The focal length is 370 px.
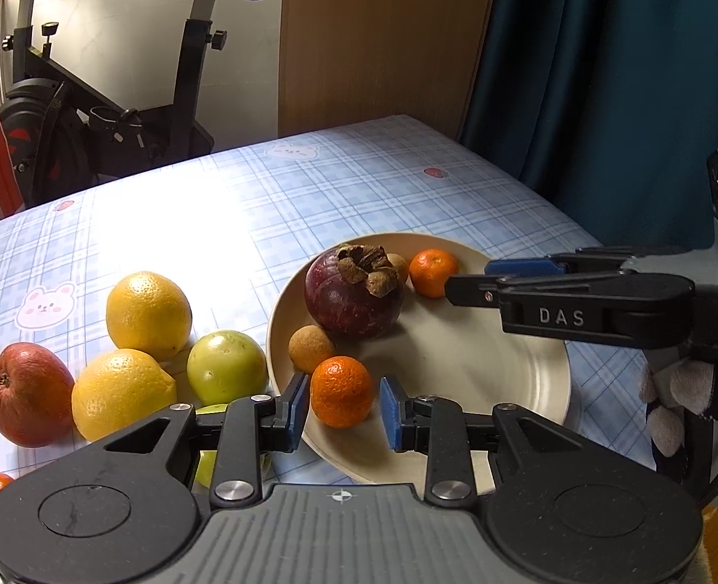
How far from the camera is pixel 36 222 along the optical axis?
299 millimetres

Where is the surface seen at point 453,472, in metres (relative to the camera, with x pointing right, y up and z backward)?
(0.019, -0.036, -0.067)

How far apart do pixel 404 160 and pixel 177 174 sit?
27.8 cm

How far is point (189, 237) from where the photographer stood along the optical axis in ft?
0.993

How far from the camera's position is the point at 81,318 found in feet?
0.744

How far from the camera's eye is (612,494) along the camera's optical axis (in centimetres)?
5.0

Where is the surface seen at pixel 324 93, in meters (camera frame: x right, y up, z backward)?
(-0.054, 0.324, -0.541)

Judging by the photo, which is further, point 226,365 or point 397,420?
point 226,365

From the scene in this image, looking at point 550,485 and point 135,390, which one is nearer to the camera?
point 550,485

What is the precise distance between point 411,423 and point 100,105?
1.102 meters

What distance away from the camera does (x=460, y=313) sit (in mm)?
268

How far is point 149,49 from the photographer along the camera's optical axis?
889mm

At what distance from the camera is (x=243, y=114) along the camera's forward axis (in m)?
1.152

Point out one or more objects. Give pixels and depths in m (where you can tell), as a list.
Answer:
- dark purple mangosteen (352, 292): 0.207 m
- beige plate (473, 374): 0.233 m
- red apple (27, 393)
- green apple (227, 365): 0.180 m

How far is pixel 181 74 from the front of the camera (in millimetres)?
736

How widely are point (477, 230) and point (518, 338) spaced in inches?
5.61

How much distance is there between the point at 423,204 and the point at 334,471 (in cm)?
28.1

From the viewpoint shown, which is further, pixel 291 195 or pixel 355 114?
pixel 355 114
